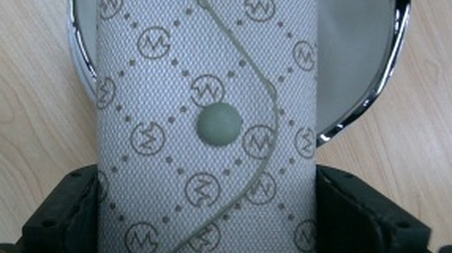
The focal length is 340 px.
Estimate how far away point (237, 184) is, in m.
0.085
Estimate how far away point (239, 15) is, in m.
0.084
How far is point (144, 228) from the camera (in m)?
0.085
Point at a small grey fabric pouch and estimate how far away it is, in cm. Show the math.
Position in the image: (206, 127)
Endpoints: (98, 141), (315, 141)
Size in pixels = 315 − 98 = 217 px
Physical size ≈ 5.5 cm
Depth = focal length × physical size / size in pixels = 340 × 5.5 / 217 = 8.6 cm
